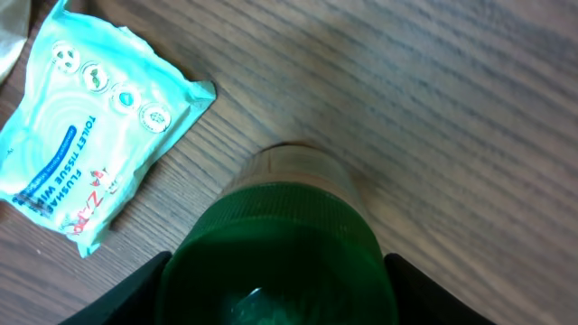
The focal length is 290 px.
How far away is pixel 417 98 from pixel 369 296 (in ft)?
0.329

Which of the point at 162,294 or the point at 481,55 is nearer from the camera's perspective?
the point at 162,294

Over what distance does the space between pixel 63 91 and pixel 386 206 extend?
16.5 centimetres

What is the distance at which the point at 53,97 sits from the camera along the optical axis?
0.135 m

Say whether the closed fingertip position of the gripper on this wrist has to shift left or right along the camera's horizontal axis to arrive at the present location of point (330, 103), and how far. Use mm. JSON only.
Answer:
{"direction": "right", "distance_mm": 21}

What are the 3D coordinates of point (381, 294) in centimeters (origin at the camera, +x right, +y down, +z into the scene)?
(2.3, 3.2, 7.0)

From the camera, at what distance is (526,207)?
14.4cm

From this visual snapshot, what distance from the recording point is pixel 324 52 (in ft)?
0.449

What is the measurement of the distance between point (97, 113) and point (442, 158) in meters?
0.164

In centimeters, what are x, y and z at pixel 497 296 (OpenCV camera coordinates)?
(11.5, 7.4, 15.8)

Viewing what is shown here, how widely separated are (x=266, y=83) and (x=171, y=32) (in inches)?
2.10

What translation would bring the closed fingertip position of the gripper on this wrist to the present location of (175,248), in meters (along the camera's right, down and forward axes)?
(-0.066, 0.017, 0.079)

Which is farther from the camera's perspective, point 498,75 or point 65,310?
point 65,310

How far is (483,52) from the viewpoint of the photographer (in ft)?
0.424

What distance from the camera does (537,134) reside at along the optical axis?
13.5 centimetres

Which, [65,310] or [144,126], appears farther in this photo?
[65,310]

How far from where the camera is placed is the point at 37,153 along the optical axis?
0.141 meters

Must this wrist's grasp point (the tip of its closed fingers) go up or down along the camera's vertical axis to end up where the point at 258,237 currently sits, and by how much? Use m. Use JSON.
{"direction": "up", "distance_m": 0.017}

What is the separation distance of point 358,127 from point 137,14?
0.122 m

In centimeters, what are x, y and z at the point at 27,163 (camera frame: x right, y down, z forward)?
(-12.5, 0.1, 14.0)

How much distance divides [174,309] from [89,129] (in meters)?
0.103

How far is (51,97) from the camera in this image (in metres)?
0.135

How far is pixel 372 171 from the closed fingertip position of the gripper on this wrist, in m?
0.075

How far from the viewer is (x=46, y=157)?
0.461 ft

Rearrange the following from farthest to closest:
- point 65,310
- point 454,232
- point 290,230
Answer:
point 65,310
point 454,232
point 290,230

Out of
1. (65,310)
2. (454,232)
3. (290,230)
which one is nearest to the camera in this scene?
(290,230)

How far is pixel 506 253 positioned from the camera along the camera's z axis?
151mm
